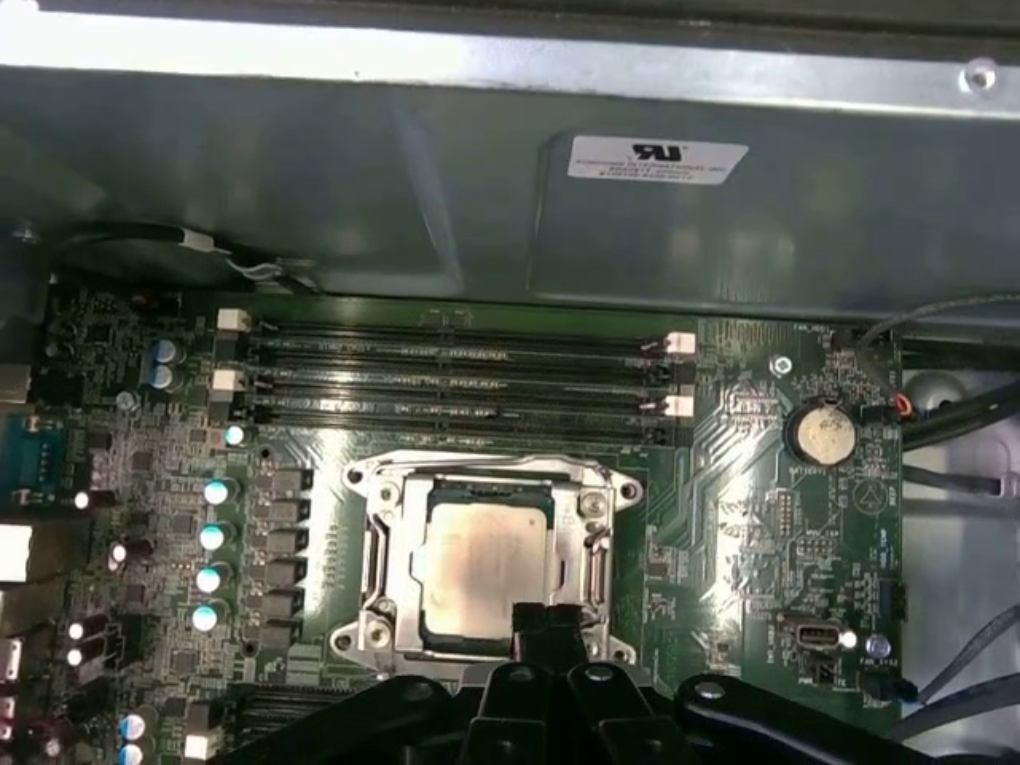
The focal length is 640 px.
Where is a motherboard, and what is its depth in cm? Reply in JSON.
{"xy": [749, 542], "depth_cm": 21.7}
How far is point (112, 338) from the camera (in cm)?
22.2
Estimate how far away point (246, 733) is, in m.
0.205
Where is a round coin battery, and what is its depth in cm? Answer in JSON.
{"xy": [821, 431], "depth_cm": 21.5}
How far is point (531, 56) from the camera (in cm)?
7.5
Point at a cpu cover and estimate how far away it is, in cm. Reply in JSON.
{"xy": [478, 475], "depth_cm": 21.5}
